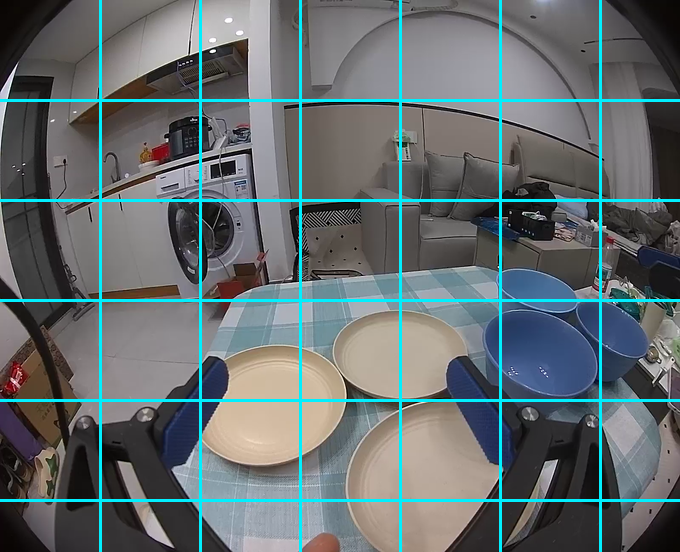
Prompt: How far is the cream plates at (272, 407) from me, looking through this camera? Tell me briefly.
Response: Estimated at 298 millimeters.

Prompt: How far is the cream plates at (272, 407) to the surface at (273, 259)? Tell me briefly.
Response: Approximately 1292 millimeters.

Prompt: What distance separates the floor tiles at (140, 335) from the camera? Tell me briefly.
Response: Depth: 1199 millimeters.

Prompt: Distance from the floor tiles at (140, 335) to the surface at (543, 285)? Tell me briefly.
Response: Around 1796 millimeters, point to point.

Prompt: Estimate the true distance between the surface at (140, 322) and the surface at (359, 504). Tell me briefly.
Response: roughly 1751 millimeters

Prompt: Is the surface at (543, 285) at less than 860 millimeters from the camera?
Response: Yes.

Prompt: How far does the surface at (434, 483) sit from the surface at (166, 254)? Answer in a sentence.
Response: My estimate is 1852 millimeters.

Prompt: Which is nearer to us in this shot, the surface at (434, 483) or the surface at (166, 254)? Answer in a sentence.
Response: It's the surface at (434, 483).

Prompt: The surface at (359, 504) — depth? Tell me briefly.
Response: Maybe 174 millimeters.

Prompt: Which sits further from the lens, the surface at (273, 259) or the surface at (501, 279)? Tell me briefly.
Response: The surface at (273, 259), I'd say.

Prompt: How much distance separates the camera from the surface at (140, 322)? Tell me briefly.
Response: 1329 millimeters.

